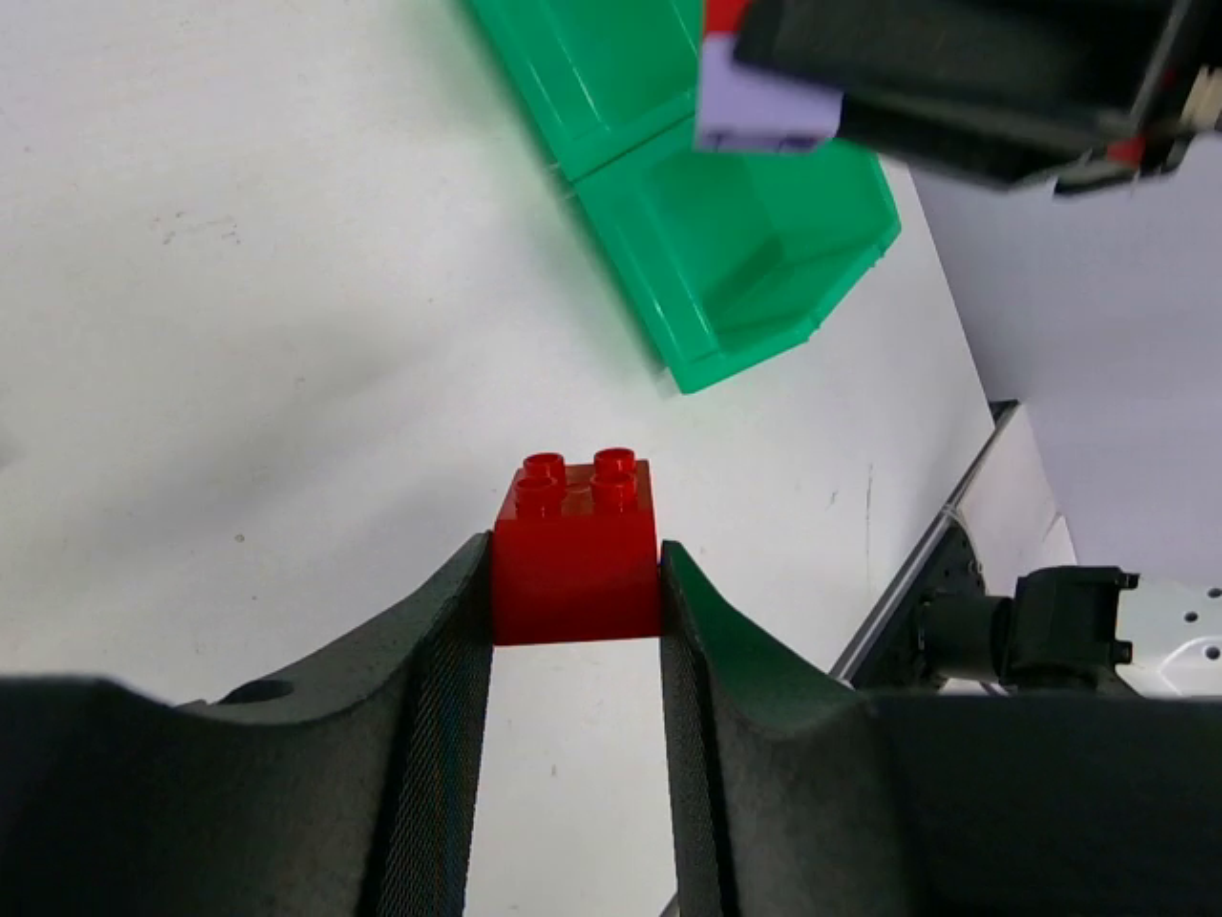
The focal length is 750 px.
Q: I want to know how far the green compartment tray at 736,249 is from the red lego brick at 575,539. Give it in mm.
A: 368 millimetres
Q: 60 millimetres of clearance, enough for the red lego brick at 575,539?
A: yes
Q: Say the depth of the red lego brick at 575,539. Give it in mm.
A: 139 millimetres
